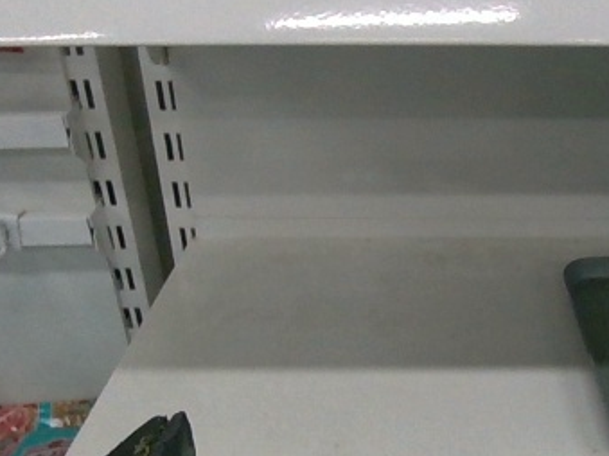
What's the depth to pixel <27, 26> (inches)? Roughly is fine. 11 in
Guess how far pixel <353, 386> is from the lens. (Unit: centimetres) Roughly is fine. 50 cm
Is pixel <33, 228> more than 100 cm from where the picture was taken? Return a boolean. False
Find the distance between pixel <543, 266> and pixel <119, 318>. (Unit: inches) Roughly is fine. 17 in
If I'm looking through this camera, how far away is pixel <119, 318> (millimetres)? 776 mm
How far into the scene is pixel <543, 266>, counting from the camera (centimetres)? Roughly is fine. 63 cm
